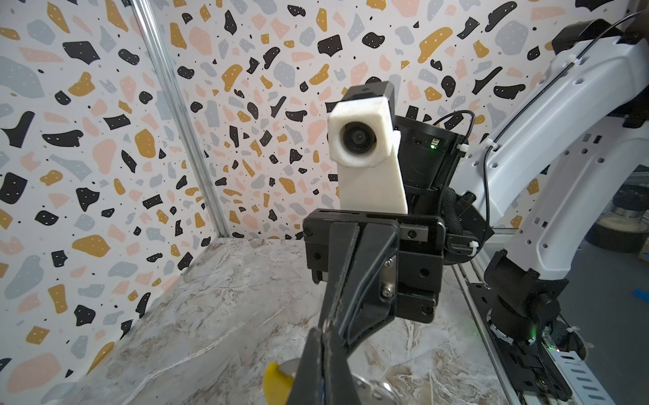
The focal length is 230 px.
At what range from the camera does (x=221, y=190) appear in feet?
2.552

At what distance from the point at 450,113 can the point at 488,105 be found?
94 mm

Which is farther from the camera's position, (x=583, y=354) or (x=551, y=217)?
(x=583, y=354)

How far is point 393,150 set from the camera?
0.140 m

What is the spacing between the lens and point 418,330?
43.1 centimetres

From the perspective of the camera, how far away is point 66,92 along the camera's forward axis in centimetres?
42.7

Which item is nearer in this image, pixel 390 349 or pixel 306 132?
pixel 390 349

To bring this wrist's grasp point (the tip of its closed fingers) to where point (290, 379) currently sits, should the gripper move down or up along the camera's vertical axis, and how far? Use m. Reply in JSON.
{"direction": "down", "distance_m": 0.038}

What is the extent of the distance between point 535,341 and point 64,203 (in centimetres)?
84.8

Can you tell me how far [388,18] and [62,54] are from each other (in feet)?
2.109

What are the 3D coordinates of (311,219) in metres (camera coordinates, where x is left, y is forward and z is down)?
(0.006, 0.172, 0.005)

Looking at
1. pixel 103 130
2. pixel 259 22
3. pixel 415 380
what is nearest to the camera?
pixel 415 380

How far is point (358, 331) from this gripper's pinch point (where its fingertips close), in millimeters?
37

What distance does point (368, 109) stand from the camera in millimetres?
123

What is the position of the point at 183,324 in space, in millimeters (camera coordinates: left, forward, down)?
(303, 503, 230)

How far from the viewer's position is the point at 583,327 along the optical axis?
399mm

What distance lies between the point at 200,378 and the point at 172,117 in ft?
2.037

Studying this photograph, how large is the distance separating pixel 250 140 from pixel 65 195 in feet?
1.338

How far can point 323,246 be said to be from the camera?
7.08 inches

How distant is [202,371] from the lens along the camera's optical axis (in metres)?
0.412

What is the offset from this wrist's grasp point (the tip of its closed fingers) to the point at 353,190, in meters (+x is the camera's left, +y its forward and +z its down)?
(-0.026, 0.077, -0.067)

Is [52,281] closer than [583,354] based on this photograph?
No

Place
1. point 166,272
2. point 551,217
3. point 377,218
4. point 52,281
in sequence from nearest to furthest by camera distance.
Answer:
point 377,218 → point 551,217 → point 52,281 → point 166,272

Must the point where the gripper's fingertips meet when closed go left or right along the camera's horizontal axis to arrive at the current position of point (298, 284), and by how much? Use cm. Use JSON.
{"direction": "left", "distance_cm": 5.2}

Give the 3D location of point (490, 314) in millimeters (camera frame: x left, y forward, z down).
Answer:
(-310, 409, 170)

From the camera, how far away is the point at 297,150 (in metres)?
0.664

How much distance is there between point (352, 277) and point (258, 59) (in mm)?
629
